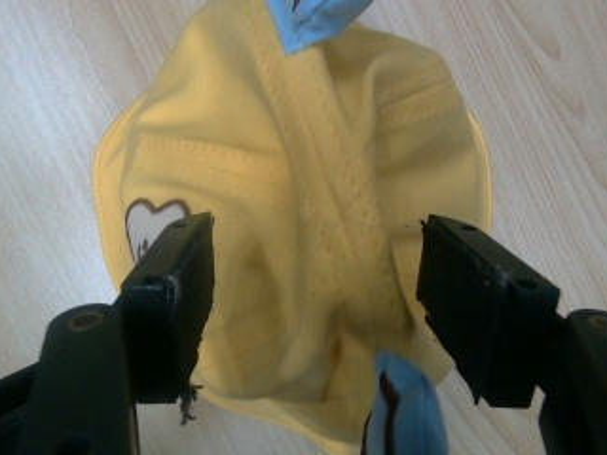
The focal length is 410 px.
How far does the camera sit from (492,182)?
0.795 ft

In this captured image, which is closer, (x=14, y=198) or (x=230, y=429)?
(x=14, y=198)

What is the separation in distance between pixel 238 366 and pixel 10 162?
0.169 meters

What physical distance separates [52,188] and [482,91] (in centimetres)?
24.0

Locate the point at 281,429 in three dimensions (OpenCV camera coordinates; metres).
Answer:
(-0.012, 0.112, 0.228)

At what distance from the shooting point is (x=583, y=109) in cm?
24.9

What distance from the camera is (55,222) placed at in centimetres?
20.5

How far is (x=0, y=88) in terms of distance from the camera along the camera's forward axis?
197 millimetres

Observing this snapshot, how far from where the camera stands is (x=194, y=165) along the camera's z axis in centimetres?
11.5

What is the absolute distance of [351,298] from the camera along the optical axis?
0.092 meters

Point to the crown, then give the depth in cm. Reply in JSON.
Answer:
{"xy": [321, 218], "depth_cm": 8.9}

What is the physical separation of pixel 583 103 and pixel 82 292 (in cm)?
30.0

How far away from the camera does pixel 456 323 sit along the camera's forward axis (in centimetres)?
8.7

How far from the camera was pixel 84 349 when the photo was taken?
0.059 m

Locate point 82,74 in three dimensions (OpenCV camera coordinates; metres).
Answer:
(-0.114, -0.079, 0.204)

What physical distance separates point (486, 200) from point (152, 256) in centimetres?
20.9

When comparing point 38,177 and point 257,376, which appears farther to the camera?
point 38,177

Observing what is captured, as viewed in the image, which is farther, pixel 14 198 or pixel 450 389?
pixel 450 389
